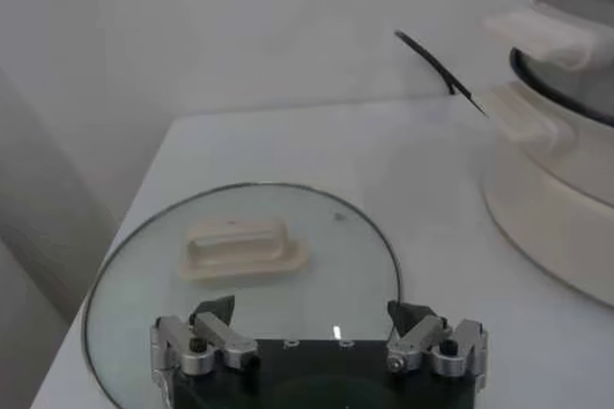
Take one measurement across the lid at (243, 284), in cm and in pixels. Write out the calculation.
True size ≈ 27.8 cm
Edge pixels: (83, 347), (380, 232)
Apparent size = √((380 - 83)² + (347 - 232)²) = 318 px
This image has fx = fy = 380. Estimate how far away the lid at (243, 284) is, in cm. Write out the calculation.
Distance = focal length × true size / apparent size = 380 × 27.8 / 318 = 33.2 cm
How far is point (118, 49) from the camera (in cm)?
53.3
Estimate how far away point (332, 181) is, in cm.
44.7
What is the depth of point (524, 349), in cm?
28.0
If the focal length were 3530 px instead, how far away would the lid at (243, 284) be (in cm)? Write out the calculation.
Distance = focal length × true size / apparent size = 3530 × 27.8 / 318 = 308.6 cm
